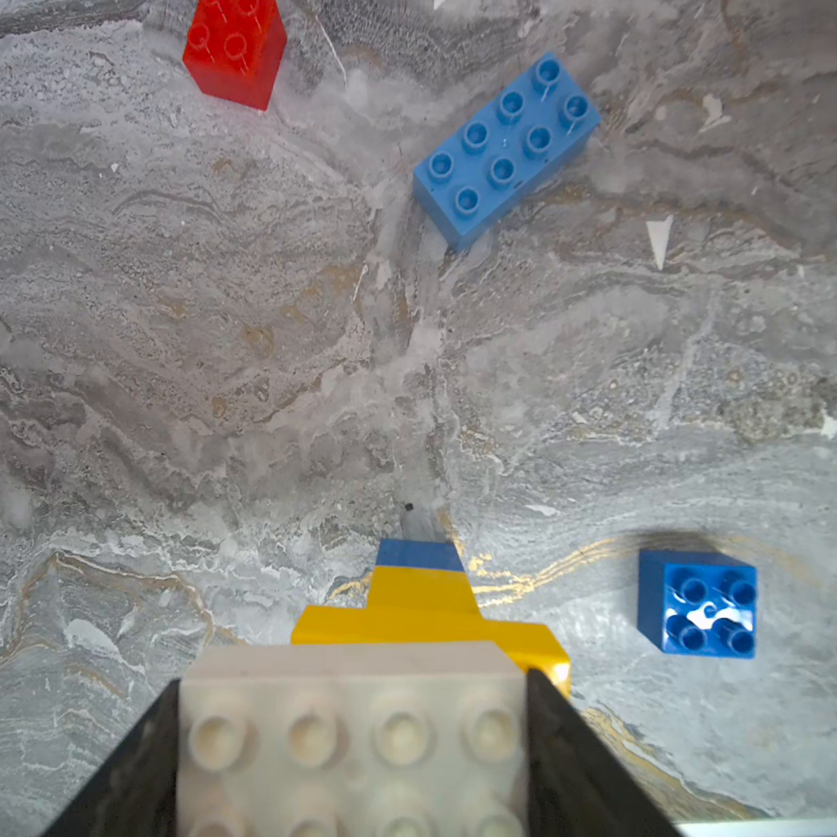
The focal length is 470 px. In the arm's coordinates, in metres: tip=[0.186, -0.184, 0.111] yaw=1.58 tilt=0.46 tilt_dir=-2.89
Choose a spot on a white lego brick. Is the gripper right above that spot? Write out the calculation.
White lego brick: pixel (350, 713)
Spot straight below the gripper: (355, 693)
Offset right in the picture ≈ 0.002 m
Offset up in the picture ≈ 0.008 m (as if seen from straight overhead; perspective puts the point's pixel below the landing spot)
Picture right, in the arm's axes = (cos(yaw), sin(yaw)) = (cos(1.58), sin(1.58)) = (-0.009, 1.000)
Picture up, in the arm's axes = (-sin(yaw), cos(yaw)) = (-1.000, -0.009)
Move = offset right × picture right + offset up × picture up = 0.002 × (-0.009, 1.000) + 0.008 × (-1.000, -0.009) = (-0.008, 0.002) m
New position = tip + move = (0.186, -0.184) + (-0.008, 0.002) = (0.178, -0.182) m
Length of the move = √((-0.008)² + 0.002²) = 0.008 m
Lined up (within 0.02 m)? 0.008 < 0.02, so yes
